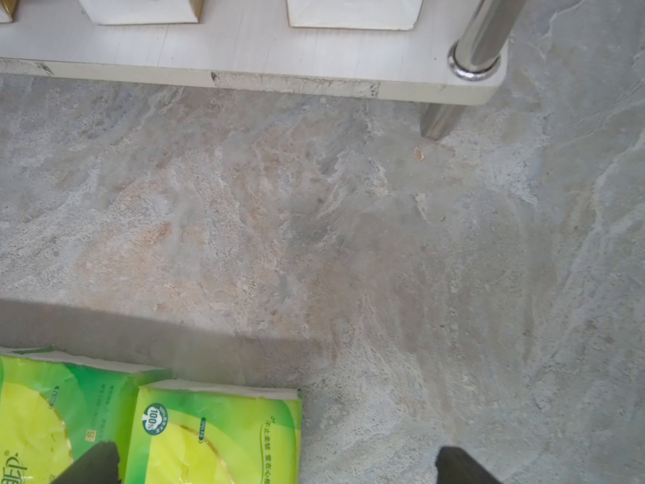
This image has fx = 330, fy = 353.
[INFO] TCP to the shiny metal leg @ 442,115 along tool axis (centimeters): 21.0
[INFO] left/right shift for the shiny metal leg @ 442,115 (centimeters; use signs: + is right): 12.4
